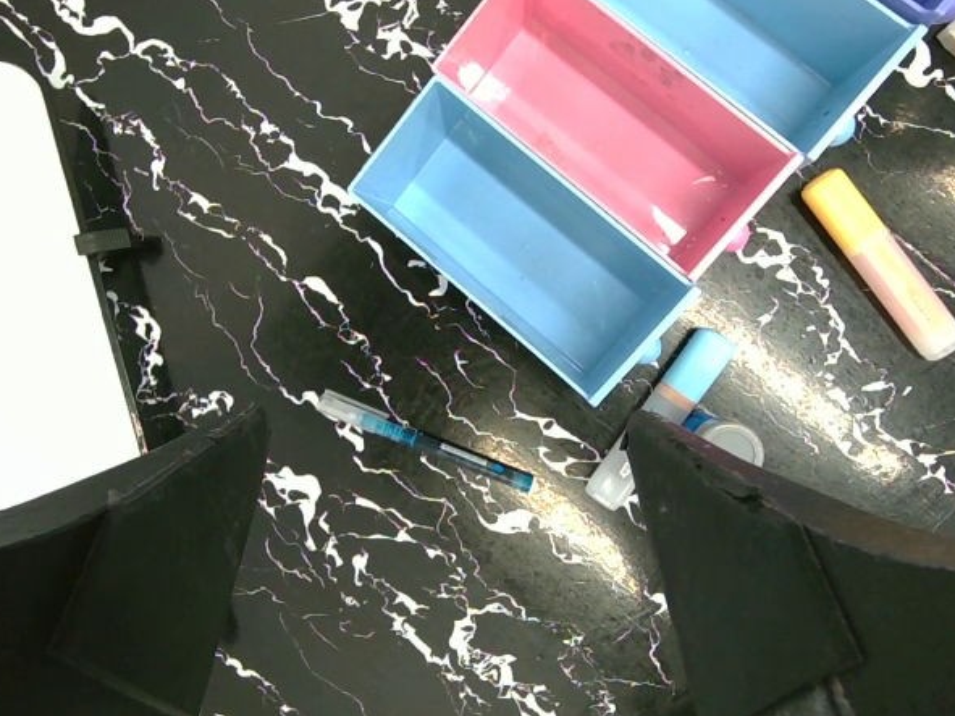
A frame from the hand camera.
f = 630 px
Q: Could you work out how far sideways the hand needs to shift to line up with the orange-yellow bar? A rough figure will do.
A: Maybe 0.23 meters to the right.
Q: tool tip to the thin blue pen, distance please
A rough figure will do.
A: About 0.24 meters.
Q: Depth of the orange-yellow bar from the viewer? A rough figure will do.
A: The depth is 0.34 meters.
